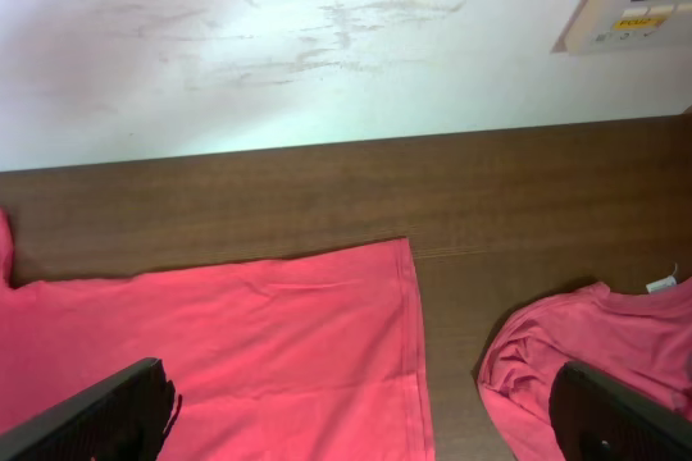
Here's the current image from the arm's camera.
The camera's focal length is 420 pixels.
In the left-right direction, how far is the label seen at 638,23 from the fingers? In millimetres, please.

right 221

tell me up or down in the wrist image to point at the label seen at 638,23

up

Report the distance the label seen at 638,23 lies ahead of the fingertips along the gripper's heading. In millimetres, please. Digits only.

299

